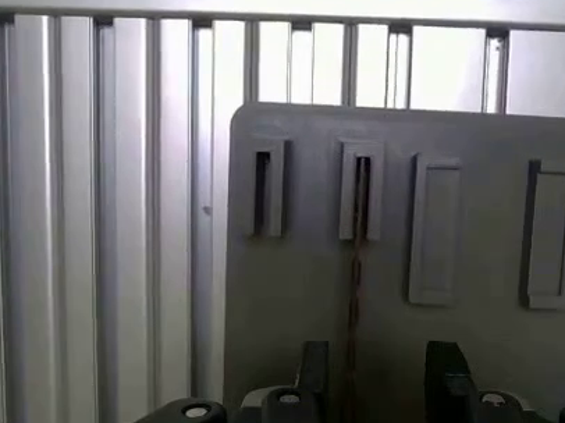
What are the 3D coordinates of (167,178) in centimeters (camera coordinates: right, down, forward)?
(-4.7, -1.3, 23.1)

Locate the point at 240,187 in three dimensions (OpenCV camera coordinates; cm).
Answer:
(-1.5, -0.9, 20.7)

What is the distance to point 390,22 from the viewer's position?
0.714 feet

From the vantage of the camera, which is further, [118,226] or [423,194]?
[118,226]

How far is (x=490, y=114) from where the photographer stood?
8.24 inches

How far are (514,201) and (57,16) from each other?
0.647ft

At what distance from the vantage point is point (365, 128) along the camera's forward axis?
0.697ft

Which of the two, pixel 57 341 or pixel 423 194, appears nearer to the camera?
pixel 423 194

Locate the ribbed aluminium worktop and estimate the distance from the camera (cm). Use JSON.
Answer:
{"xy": [57, 223], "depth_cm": 23.7}

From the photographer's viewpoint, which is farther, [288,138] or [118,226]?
[118,226]

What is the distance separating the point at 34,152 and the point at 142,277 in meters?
0.067

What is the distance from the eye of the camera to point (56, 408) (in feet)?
0.803

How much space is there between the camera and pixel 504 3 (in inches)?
8.36

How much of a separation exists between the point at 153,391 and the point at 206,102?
0.409ft

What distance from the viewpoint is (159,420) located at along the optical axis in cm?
10.5

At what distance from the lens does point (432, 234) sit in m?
0.210

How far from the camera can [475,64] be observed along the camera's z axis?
0.215 metres

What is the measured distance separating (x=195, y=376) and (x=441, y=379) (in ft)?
0.440
